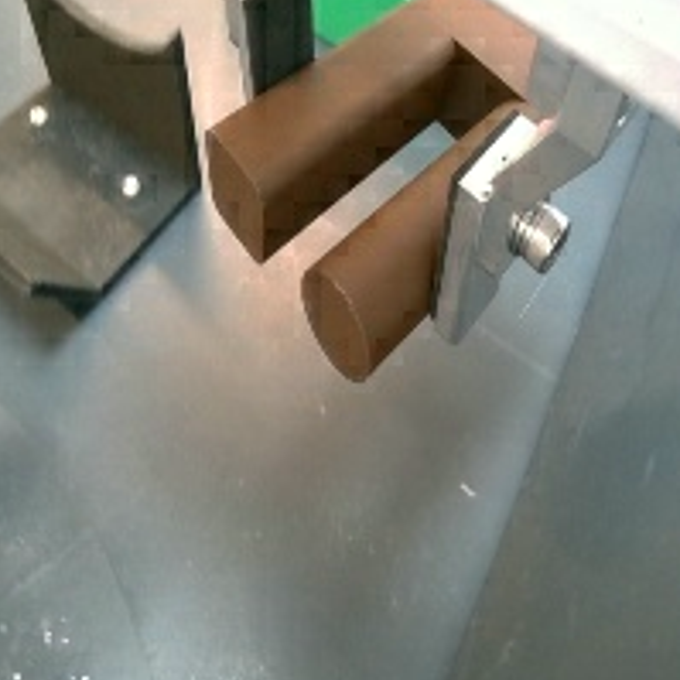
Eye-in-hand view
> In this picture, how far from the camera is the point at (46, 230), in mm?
Approx. 276 millimetres
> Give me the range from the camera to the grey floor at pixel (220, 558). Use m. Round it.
Approx. 0.22 metres
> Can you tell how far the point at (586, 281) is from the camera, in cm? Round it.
Approx. 29 centimetres
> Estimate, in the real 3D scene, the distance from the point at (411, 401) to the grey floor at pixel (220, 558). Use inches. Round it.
Approx. 4 inches
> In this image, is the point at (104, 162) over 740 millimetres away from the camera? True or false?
False
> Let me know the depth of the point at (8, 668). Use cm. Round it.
Approx. 20 centimetres
